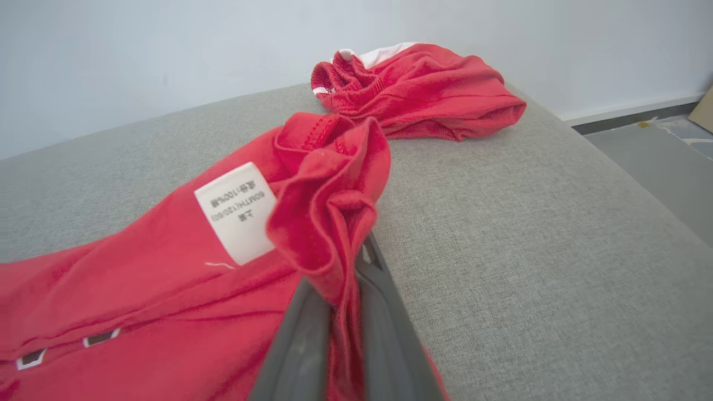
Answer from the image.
**Camera distance of the point at 422,122?**
about 23.0 centimeters

**I want to know how far the point at 625,33 is from the camera.**
about 55.2 centimeters

**For the log: distance between the point at 625,33 and the point at 644,171?**
about 32.5 centimeters

**Tell me the distance from the viewpoint to the point at 444,321.**
about 14.4 centimeters

**the camera and the point at 99,228 less than 50 centimeters apart?**
yes

**What's the depth of the point at 542,172 in this frame?**
about 20.7 centimeters

